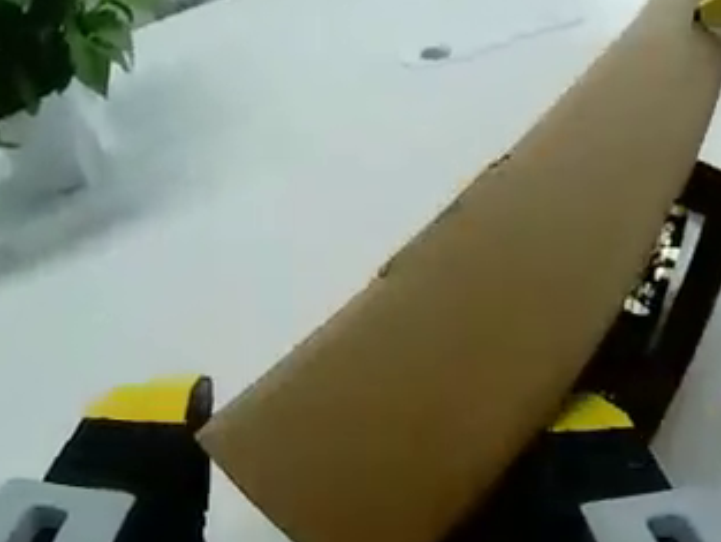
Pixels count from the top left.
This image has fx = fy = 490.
**Say the depth of the spot at pixel x=137, y=65.
1. 1.17 m 2. 0.75 m**
2

**Is it the spot at pixel x=551, y=38 or the spot at pixel x=588, y=234 that's farther from the camera?
1. the spot at pixel x=551, y=38 2. the spot at pixel x=588, y=234**
1

**Looking at this photo, what's the depth of the spot at pixel x=480, y=28?
1. 0.17 m 2. 0.09 m 3. 0.32 m 4. 0.61 m**
4

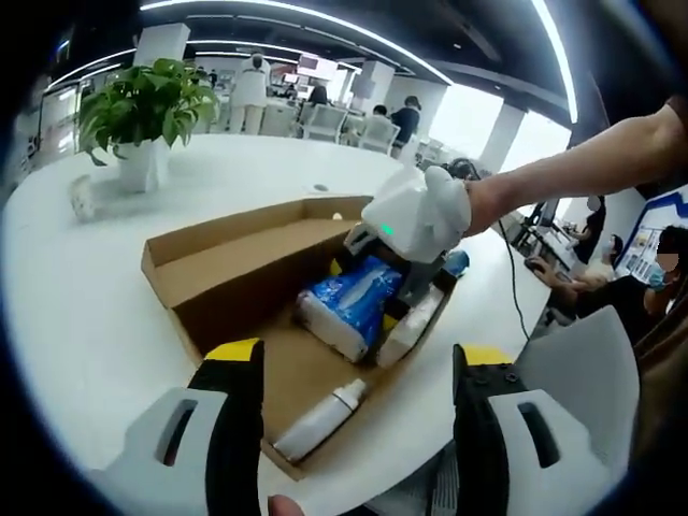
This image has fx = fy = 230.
**Say the depth of the spot at pixel x=226, y=229.
1. 1.07 m 2. 0.30 m 3. 2.00 m 4. 0.57 m**
2

**Is it the spot at pixel x=328, y=138 or the spot at pixel x=411, y=232 that's farther from the camera?
1. the spot at pixel x=411, y=232 2. the spot at pixel x=328, y=138**
2

**Looking at this photo, what's the depth of the spot at pixel x=295, y=252?
1. 0.43 m 2. 0.23 m**
2

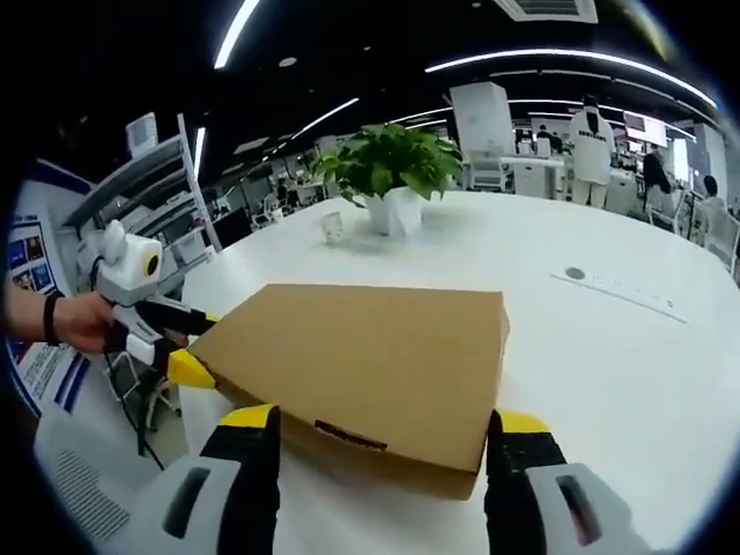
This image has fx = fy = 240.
**Say the depth of the spot at pixel x=505, y=371.
1. 0.07 m 2. 0.12 m 3. 0.23 m 4. 0.41 m**
3

**Is it the spot at pixel x=243, y=187 or the spot at pixel x=557, y=193 that's farther from the camera?
1. the spot at pixel x=243, y=187 2. the spot at pixel x=557, y=193**
1

**Looking at this photo, what's the depth of the spot at pixel x=482, y=219?
1. 0.17 m 2. 1.23 m 3. 0.32 m 4. 0.63 m**
4

